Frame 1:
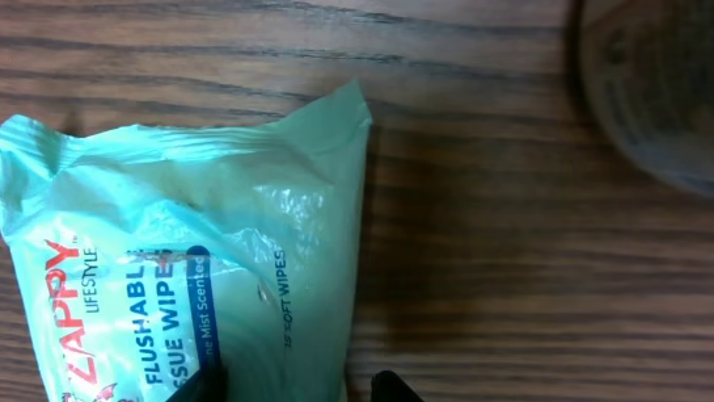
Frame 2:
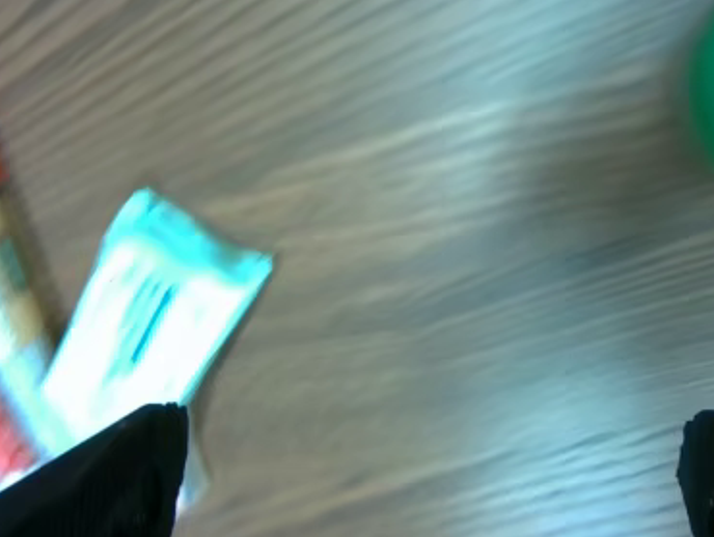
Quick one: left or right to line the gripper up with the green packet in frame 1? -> left
